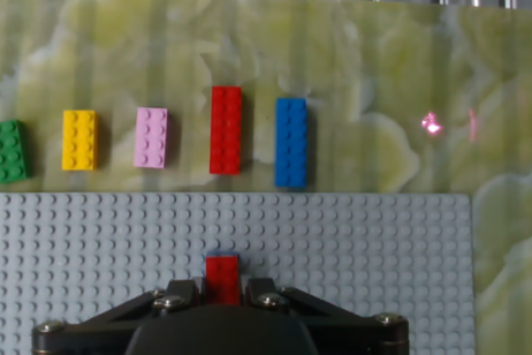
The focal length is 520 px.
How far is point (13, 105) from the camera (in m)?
0.278
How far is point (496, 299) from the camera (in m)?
0.275
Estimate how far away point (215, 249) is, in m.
0.272
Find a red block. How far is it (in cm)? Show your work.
Position in the image: (226, 95)
Edge pixels: (224, 173), (226, 86)
Size in the image = √((226 − 224)² + (173 − 86)²) = 87 px
Actual size ≈ 4.5 cm
Depth = focal length × actual size / size in the image = 520 × 4.5 / 87 = 26.9 cm
